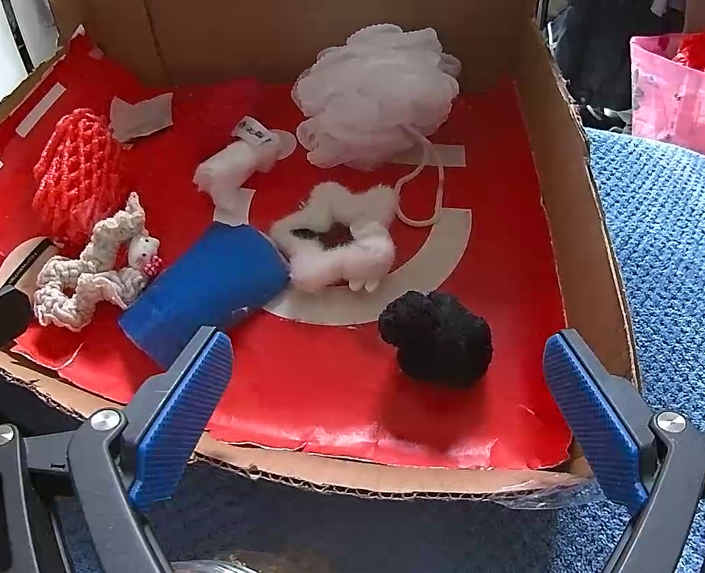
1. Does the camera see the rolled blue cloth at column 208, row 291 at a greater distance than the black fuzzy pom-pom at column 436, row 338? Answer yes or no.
Yes.
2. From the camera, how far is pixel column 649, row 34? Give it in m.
About 0.580m.
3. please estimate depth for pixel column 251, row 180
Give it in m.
About 0.233m.
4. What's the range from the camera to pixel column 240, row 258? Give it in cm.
About 18.3cm.
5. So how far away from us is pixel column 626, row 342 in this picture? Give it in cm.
About 9.3cm.
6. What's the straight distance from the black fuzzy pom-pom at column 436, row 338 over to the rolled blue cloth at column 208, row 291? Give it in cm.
About 9.7cm.
